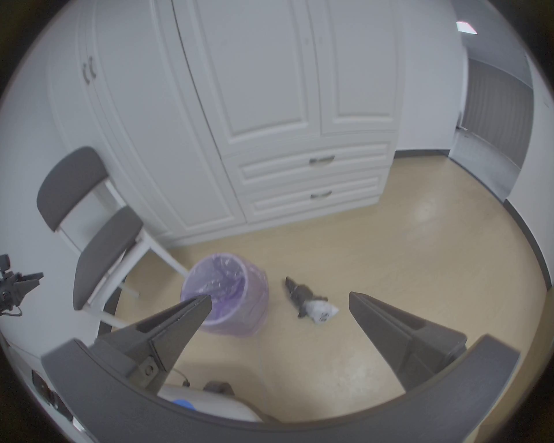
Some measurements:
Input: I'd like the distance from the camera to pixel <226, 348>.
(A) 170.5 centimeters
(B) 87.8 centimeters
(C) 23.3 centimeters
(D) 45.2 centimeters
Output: D
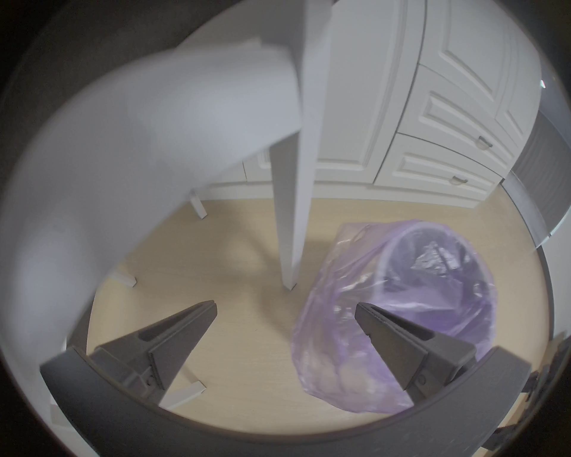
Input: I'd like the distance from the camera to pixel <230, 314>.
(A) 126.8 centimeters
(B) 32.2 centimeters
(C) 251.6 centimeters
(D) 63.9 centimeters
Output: B
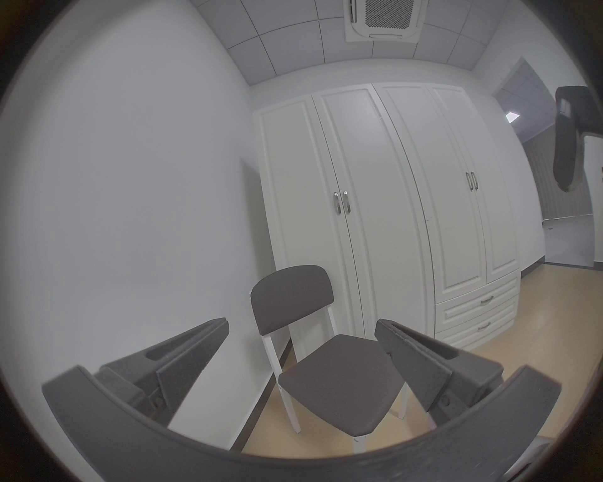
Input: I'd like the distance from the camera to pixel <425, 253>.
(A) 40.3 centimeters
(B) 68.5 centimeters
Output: B
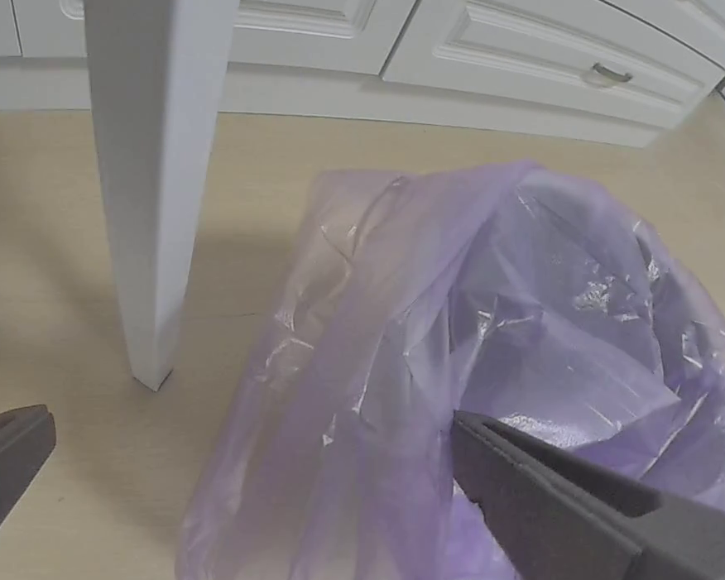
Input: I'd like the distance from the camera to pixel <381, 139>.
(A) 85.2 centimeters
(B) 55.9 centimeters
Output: B
